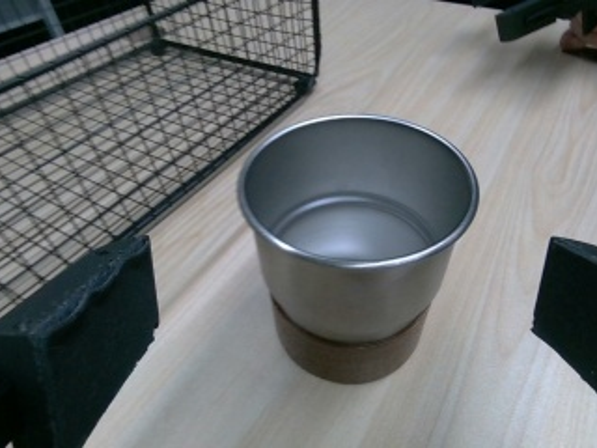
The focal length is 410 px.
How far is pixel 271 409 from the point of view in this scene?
6.46 inches

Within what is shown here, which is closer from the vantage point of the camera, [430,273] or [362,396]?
[430,273]

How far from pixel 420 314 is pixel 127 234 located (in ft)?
0.55

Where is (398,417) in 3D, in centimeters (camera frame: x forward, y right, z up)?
(15.8, 4.0, -7.6)

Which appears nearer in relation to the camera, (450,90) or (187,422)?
(187,422)

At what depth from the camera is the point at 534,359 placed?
171 millimetres

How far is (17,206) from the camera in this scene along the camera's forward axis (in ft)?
0.86

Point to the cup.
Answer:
(359, 241)

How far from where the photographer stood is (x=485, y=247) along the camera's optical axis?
0.711ft

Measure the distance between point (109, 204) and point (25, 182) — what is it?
7.3 cm

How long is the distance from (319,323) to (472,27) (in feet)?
1.41

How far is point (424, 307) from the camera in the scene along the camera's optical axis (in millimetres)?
139

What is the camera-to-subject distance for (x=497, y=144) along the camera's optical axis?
28.3cm

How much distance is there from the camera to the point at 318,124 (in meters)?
0.16

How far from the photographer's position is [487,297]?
7.68 inches

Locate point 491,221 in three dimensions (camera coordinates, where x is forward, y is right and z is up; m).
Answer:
(0.231, 0.112, 0.002)

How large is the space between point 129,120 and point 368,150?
0.23m

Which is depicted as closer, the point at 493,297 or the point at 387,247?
the point at 387,247
